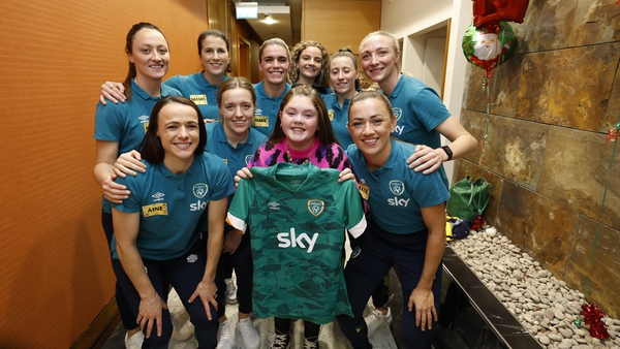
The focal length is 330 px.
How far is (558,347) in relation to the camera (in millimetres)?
1790

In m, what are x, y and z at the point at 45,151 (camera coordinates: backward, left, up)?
(-1.77, 1.40, 0.12)

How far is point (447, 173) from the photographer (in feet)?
13.1

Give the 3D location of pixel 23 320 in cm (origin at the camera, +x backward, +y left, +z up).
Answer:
(-162, 140, -71)

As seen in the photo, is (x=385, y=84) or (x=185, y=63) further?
(x=185, y=63)

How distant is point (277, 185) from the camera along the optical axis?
1521mm

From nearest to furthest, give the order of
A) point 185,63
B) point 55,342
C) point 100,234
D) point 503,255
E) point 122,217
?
point 122,217
point 55,342
point 100,234
point 503,255
point 185,63

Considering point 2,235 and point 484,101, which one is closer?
point 2,235

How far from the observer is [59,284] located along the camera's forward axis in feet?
6.16

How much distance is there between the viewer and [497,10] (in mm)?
2541

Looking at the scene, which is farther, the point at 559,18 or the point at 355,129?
the point at 559,18

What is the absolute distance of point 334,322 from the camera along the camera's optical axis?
2275 mm

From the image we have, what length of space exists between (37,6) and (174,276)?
60.8 inches

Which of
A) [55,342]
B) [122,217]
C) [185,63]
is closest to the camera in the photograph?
[122,217]

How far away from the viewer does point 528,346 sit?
1664 mm

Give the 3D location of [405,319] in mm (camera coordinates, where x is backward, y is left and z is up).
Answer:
(-1721, -495, -751)

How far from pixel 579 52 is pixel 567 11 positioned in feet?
1.08

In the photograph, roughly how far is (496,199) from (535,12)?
158 centimetres

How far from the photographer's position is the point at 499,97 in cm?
301

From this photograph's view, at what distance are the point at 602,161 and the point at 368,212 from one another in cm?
153

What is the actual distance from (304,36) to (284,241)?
5688 millimetres

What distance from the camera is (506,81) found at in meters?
2.91

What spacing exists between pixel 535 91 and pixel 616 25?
0.71 m
